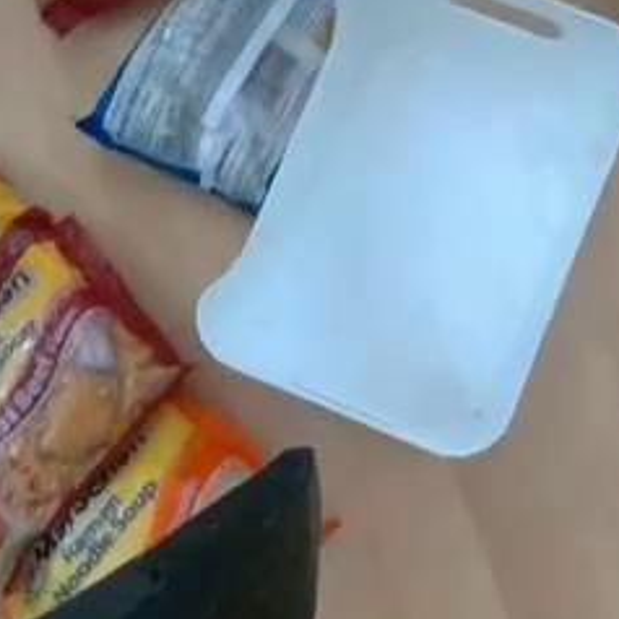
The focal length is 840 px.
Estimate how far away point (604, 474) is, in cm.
41.9
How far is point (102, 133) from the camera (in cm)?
41.7
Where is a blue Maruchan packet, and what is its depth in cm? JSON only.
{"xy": [196, 113], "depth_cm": 40.3}
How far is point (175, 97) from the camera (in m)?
0.404
